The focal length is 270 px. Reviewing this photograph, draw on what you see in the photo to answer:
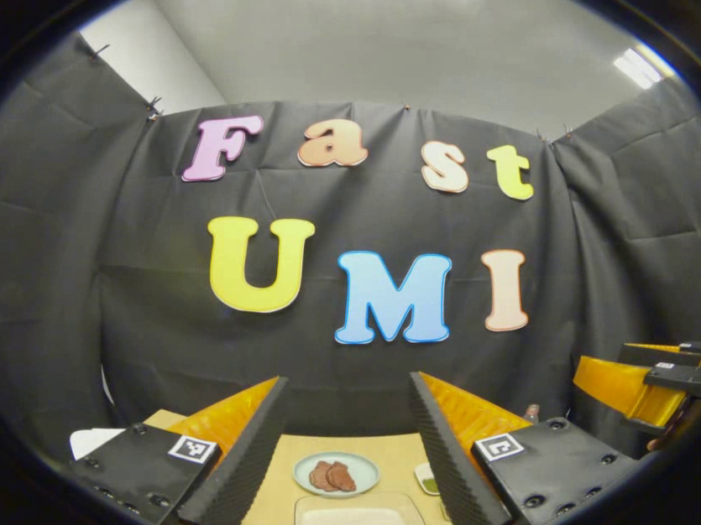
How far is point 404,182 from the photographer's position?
2.950ft

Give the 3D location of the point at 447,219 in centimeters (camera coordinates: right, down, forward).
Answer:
(33.9, -17.0, 88.0)

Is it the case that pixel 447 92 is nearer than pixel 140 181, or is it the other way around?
pixel 140 181

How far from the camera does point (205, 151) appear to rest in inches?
35.28

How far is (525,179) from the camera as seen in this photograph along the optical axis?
935mm

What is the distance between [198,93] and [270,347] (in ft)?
8.465

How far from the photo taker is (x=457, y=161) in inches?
36.43

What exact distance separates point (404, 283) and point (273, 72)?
252.4 centimetres

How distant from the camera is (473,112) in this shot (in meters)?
2.085

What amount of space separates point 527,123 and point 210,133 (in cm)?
285.2

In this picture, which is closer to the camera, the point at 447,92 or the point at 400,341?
the point at 400,341

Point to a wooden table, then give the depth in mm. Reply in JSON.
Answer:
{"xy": [395, 453], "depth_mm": 621}

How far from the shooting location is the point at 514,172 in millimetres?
922

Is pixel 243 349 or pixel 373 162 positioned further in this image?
pixel 373 162

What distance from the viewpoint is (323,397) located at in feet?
2.577

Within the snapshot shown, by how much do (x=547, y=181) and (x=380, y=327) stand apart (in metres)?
1.000

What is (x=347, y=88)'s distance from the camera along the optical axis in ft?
6.694

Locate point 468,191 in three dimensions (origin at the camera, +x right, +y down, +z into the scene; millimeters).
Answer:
(439, -300, 902)
